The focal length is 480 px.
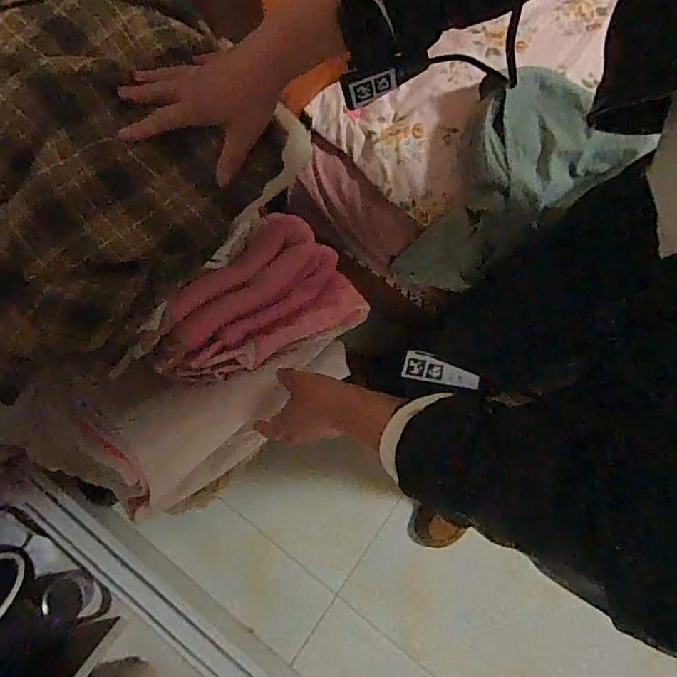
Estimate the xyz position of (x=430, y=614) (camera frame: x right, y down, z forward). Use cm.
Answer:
(21.4, 67.6, 130.5)

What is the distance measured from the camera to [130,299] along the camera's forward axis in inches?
16.82

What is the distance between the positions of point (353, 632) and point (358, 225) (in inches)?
38.19

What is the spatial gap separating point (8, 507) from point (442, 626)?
1058 mm

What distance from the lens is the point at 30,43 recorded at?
1.240 ft

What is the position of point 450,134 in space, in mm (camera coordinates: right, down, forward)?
(169, -324, 763)

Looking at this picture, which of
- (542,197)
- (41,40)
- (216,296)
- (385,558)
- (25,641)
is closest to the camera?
(41,40)

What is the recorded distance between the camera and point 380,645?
4.047 ft

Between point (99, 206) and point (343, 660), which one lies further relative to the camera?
point (343, 660)

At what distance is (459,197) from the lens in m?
0.776

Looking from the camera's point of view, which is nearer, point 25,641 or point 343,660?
point 25,641

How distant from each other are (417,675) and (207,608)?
0.519 m

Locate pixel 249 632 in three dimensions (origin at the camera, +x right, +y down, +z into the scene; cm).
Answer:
(-20.8, 64.7, 111.4)

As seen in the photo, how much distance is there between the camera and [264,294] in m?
0.598

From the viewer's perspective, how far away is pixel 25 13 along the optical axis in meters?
0.376

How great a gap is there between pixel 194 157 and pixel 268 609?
1.094 metres

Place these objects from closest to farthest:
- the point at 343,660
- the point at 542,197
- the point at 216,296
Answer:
the point at 216,296 → the point at 542,197 → the point at 343,660

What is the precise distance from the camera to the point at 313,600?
122.0cm

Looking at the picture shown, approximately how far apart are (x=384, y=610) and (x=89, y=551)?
0.721 metres

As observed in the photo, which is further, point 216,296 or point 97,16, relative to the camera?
point 216,296

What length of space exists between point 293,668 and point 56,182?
1130mm

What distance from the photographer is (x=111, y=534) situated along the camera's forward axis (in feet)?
3.496

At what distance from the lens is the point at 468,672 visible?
1263mm
